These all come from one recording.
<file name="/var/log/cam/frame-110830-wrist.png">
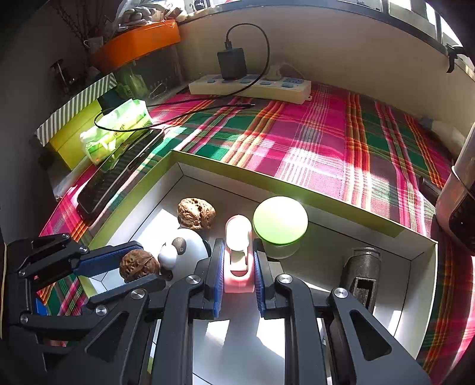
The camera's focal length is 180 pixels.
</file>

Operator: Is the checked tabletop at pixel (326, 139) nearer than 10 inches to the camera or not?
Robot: yes
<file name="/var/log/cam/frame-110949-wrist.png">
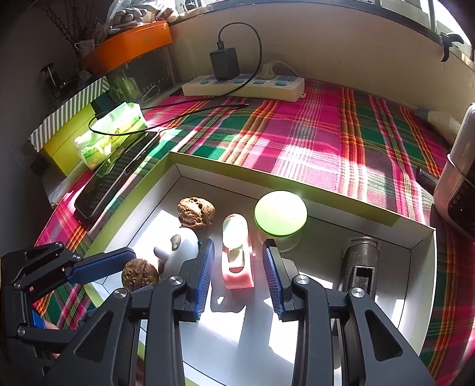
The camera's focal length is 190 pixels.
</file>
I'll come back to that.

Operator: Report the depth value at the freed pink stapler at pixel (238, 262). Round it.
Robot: 4 inches
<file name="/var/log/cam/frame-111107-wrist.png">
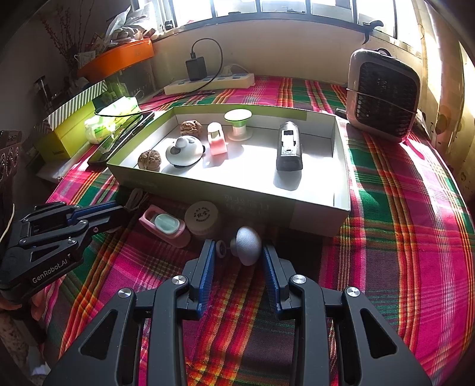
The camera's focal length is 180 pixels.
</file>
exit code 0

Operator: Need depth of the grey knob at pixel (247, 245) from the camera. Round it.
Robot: 4 inches
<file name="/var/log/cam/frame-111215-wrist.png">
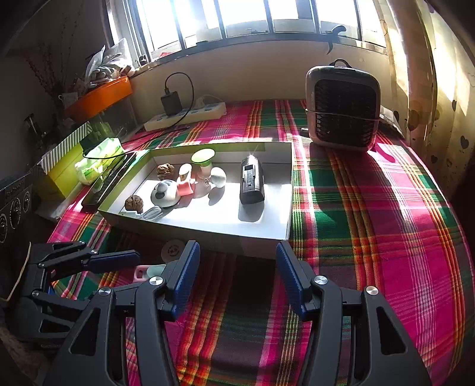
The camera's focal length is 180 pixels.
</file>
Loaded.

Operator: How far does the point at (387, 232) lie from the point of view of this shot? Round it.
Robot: 6 inches
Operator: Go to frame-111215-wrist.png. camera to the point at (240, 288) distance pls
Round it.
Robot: 6 inches
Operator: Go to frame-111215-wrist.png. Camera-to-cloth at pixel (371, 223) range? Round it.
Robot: 6 inches
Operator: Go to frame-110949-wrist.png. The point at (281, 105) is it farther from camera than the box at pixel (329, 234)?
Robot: yes
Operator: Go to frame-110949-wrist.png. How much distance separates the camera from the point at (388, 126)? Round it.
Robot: 9 inches
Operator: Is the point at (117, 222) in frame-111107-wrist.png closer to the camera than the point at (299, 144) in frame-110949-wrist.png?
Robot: yes
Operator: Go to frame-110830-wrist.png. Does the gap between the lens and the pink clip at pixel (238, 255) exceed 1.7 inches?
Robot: yes
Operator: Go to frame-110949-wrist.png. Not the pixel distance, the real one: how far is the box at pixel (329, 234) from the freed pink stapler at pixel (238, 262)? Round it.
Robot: 3 inches
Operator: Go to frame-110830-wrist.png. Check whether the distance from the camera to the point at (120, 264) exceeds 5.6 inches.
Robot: no
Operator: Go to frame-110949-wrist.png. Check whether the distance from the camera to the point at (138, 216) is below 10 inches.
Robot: yes
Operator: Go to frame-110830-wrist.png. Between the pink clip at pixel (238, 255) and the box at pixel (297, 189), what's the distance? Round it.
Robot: 2 inches
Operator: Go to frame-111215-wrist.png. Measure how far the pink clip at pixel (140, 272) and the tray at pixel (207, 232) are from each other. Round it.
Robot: 3 inches
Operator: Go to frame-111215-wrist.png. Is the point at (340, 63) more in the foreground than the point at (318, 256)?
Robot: no
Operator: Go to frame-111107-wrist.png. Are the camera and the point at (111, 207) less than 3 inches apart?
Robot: no
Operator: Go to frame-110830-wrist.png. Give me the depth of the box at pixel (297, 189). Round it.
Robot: 5 inches
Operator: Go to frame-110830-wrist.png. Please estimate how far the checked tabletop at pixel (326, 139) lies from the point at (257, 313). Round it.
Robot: 8 inches
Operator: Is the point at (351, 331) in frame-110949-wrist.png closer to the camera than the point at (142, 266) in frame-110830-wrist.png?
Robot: yes
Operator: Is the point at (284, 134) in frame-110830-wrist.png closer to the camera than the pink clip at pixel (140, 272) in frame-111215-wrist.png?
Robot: no
